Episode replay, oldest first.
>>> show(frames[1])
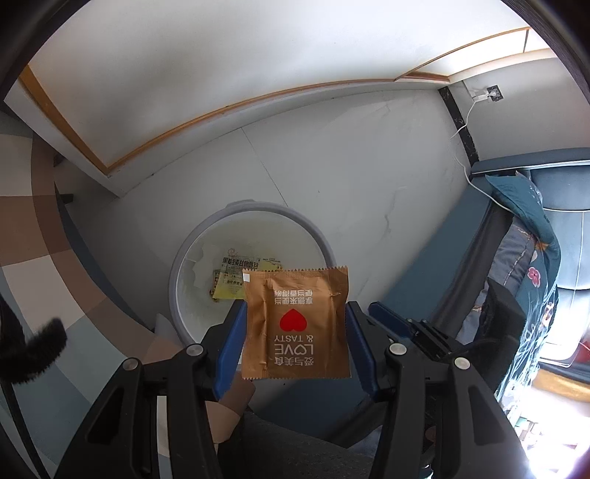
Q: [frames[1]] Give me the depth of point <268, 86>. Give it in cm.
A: 30.0 centimeters
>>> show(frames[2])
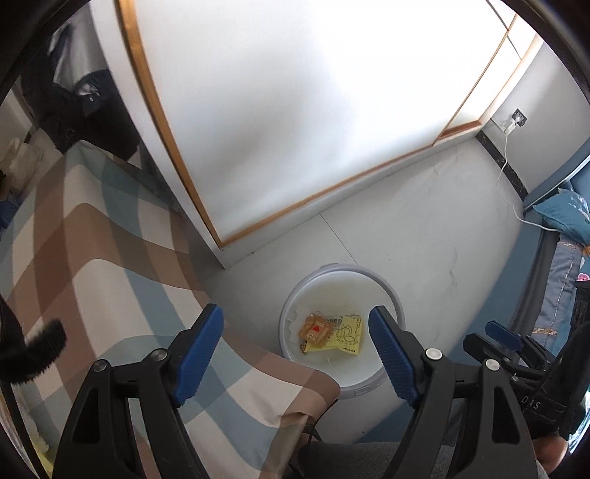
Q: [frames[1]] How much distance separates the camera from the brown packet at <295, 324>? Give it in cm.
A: 11.2 centimeters
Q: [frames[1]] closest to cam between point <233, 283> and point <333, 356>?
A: point <333, 356>
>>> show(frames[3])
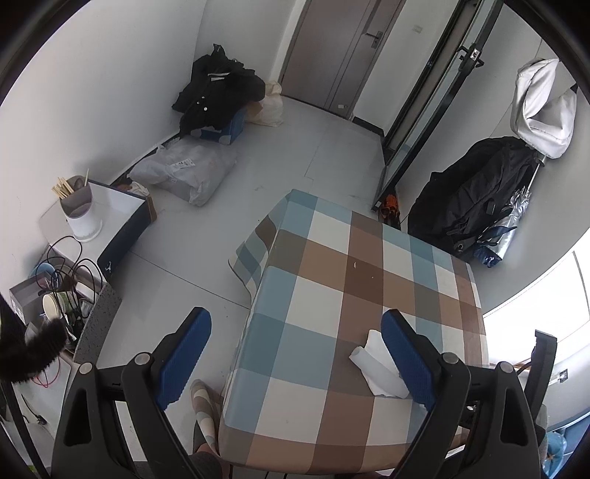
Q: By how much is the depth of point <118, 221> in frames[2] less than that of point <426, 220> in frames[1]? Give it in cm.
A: 53.3 centimeters
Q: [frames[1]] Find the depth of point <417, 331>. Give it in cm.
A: 19.7 centimeters
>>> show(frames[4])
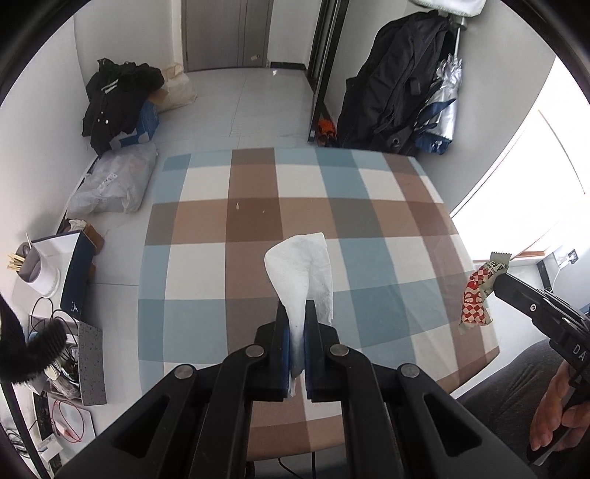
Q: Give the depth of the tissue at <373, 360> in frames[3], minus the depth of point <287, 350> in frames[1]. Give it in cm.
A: 12.3 centimeters
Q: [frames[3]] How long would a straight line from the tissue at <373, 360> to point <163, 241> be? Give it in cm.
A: 74.1 centimeters
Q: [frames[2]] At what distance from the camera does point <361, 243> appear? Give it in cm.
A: 59.5 centimeters
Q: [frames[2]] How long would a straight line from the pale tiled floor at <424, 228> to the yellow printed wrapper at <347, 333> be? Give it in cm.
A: 43.6 centimeters
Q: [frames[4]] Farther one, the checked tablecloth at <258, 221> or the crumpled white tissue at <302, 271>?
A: the checked tablecloth
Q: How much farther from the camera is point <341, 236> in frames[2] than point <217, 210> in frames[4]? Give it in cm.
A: 33.9 centimeters
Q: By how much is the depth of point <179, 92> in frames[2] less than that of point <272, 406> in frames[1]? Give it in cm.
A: 30.0 centimeters
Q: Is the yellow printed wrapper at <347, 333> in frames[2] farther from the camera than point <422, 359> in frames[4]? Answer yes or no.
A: yes
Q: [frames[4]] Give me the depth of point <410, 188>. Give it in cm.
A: 32.8 centimeters
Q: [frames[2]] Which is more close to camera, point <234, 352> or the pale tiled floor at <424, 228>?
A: point <234, 352>
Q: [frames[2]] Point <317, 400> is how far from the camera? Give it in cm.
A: 19.3 centimeters
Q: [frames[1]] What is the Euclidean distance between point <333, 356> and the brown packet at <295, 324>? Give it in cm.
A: 2.5 centimeters
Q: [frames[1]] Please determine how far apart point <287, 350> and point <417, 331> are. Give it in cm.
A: 16.0 centimeters
